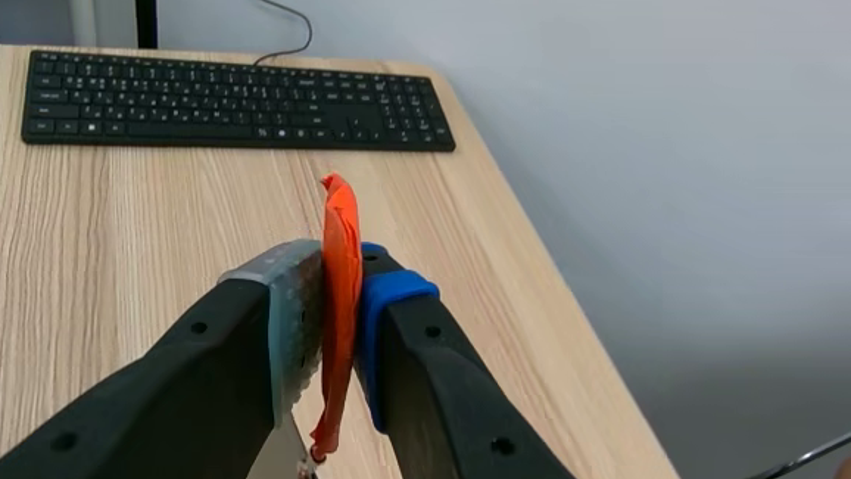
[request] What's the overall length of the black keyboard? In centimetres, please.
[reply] 40.8 cm, roughly.
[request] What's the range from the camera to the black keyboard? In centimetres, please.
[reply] The black keyboard sits about 52.3 cm away.
